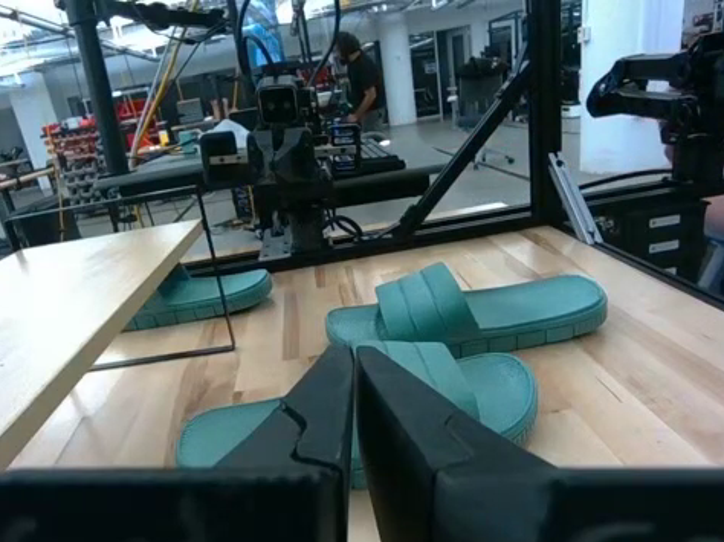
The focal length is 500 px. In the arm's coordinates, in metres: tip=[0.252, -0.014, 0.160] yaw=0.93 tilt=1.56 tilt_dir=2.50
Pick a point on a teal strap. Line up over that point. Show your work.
Teal strap: pixel (426, 313)
Where the gripper would land: below the picture
Gap right in the picture ≈ 0.081 m
Gap up in the picture ≈ 0.345 m
Picture right, in the arm's axes = (cos(yaw), sin(yaw)) = (cos(0.93), sin(0.93)) = (0.598, 0.802)
Picture up, in the arm's axes = (-sin(yaw), cos(yaw)) = (-0.802, 0.598)
Move = gap right × picture right + gap up × picture up = 0.081 × (0.598, 0.802) + 0.345 × (-0.802, 0.598) = (-0.228, 0.271) m
Target = tip + move = (0.252, -0.014) + (-0.228, 0.271) = (0.024, 0.257) m
Length of the move = √((-0.228)² + 0.271²) = 0.354 m
Lined up already (within 0.02 m)? 0.354 ≥ 0.02, so no
